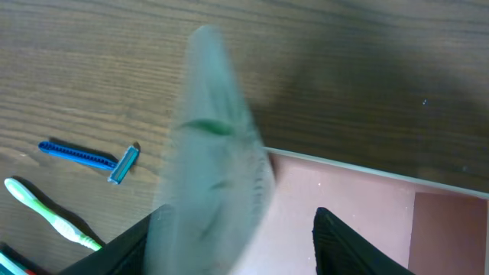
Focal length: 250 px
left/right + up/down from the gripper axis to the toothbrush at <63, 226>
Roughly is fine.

The gripper should go 19cm to the left and 12cm down.

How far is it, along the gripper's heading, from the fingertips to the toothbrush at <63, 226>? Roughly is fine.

Around 12cm to go.

